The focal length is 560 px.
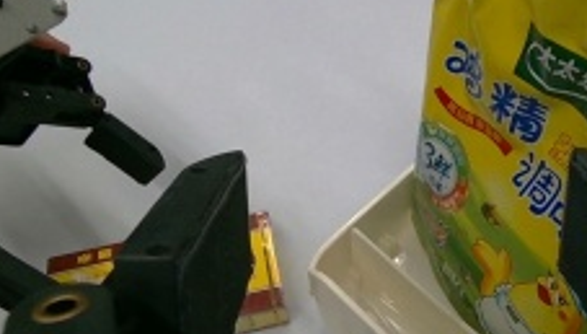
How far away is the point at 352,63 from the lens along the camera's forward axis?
1.395 ft

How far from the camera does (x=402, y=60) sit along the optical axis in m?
0.422

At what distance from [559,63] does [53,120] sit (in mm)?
237

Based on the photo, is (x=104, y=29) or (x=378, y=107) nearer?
(x=378, y=107)

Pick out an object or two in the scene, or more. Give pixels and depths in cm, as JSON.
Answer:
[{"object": "yellow pouch", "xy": [531, 11], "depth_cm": 15.1}]

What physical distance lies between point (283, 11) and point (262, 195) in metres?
0.185

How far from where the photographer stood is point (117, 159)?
1.030ft

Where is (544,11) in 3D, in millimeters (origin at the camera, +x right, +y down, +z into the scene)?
(68, -42, 145)

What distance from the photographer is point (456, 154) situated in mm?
220

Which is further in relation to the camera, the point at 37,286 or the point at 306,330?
the point at 306,330

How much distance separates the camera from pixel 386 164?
36.4 cm

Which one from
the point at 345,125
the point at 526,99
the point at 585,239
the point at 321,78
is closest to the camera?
the point at 585,239

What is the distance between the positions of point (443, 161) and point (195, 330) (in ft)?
0.564

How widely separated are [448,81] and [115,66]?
31.1cm

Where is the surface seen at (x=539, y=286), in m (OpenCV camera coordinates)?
(0.088, 0.043, 0.194)

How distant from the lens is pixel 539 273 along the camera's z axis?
0.192 m

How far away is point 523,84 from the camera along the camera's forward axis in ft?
0.545

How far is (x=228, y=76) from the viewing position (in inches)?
16.84
